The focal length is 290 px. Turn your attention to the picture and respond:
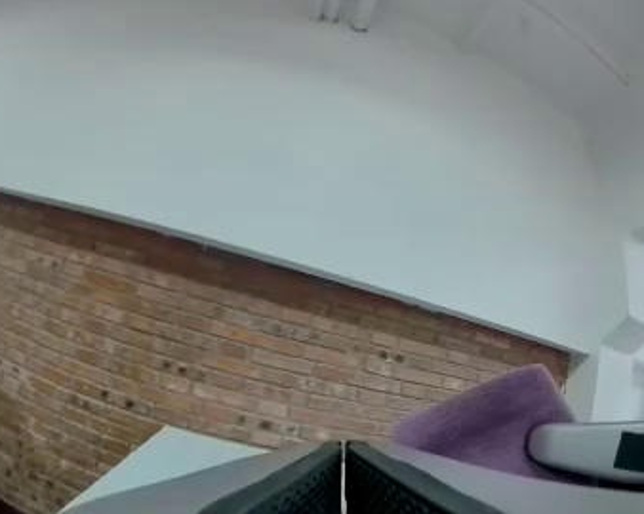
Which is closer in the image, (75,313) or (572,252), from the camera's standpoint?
(75,313)

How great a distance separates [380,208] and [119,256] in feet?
3.281

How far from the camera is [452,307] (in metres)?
1.038

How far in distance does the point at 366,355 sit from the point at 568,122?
7.449 ft

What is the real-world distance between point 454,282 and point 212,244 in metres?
0.917

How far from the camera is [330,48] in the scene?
4.267ft

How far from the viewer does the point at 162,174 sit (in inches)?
37.76

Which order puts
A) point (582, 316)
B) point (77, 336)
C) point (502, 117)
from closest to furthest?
1. point (77, 336)
2. point (582, 316)
3. point (502, 117)

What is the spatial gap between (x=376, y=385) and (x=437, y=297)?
1.361 feet

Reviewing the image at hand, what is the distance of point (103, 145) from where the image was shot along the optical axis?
0.946 m

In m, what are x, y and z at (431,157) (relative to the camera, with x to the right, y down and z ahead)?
(0.477, -0.454, 1.215)

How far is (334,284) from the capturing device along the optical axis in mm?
1110

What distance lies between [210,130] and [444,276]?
1.058m

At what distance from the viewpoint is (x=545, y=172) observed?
1.408 m

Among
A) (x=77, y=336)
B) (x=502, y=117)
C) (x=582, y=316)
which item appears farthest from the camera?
(x=502, y=117)

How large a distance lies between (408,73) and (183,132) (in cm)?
111.8

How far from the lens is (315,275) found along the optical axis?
1.020 meters

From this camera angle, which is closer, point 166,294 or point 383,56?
point 166,294

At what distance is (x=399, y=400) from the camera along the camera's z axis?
1.021 metres

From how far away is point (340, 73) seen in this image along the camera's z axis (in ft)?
4.123

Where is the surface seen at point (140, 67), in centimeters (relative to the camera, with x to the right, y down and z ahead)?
(-79.9, -85.8, 107.6)

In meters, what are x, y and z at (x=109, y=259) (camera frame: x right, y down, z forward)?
(-0.799, -0.011, 0.964)

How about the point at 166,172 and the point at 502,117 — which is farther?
the point at 502,117
